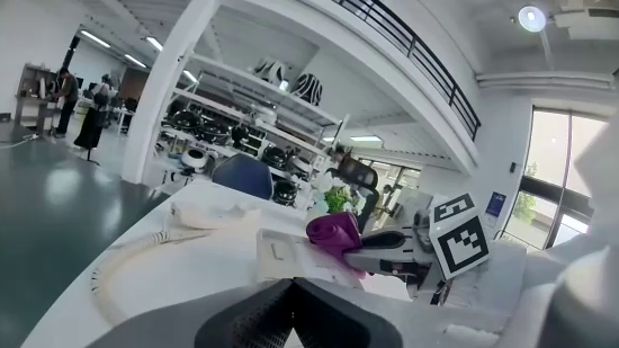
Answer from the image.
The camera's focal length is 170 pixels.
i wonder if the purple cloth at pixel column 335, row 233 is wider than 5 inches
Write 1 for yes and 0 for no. 0
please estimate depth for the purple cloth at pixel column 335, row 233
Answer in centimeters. The depth is 23.8 centimeters.
